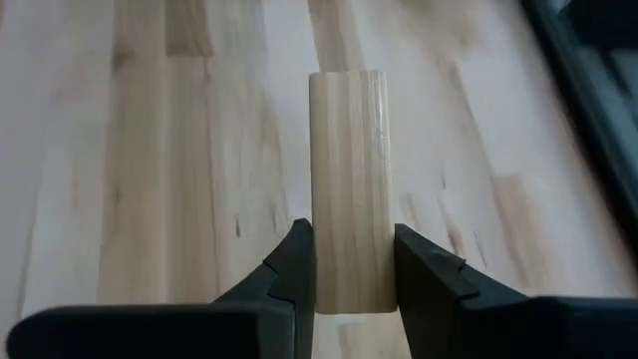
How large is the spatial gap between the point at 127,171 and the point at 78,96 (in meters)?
0.08

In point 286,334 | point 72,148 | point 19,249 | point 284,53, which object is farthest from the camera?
point 284,53

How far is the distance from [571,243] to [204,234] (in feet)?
0.95

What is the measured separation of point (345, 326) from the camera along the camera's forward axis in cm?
22.1

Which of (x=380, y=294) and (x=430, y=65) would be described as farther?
(x=430, y=65)

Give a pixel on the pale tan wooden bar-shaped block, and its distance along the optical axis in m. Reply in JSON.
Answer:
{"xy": [348, 189], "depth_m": 0.099}

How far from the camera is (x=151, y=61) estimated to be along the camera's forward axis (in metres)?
0.27

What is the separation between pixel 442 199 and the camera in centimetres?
26.0

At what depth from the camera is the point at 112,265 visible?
0.714ft

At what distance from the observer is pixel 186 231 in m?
0.23

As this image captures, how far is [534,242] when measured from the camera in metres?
0.26

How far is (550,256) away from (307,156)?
8.25 inches

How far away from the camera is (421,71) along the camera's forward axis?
0.988 feet

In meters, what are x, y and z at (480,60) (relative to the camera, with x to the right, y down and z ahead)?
(0.154, -0.119, 0.314)

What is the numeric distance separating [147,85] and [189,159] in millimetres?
78

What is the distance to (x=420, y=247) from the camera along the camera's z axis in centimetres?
8.4

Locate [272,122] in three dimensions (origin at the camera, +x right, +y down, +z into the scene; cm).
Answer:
(-4.2, -4.9, 26.7)

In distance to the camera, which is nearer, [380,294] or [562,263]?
[380,294]
